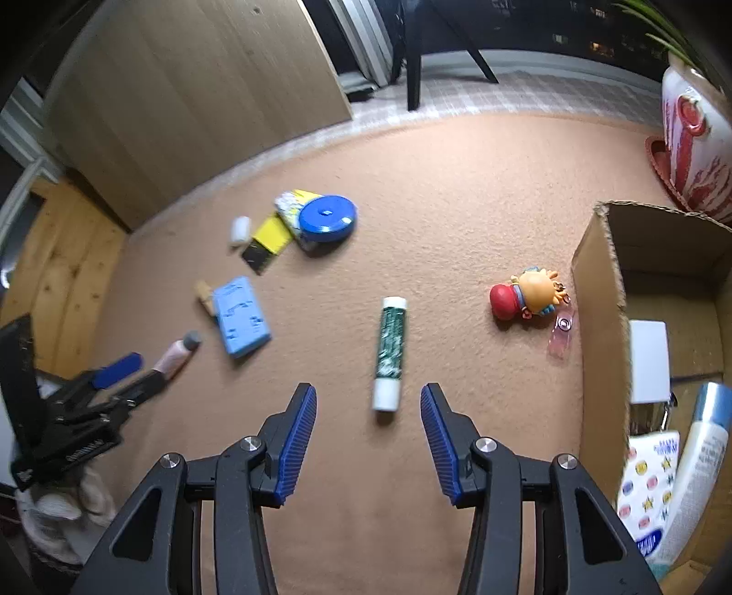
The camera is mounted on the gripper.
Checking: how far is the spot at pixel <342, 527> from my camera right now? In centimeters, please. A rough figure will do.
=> 15 cm
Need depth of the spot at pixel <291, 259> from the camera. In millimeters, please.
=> 237 mm
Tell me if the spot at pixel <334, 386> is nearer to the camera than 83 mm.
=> No
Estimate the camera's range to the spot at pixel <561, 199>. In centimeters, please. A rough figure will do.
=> 17 cm
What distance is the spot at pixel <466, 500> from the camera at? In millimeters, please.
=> 62 mm
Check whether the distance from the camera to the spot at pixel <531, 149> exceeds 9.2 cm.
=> Yes
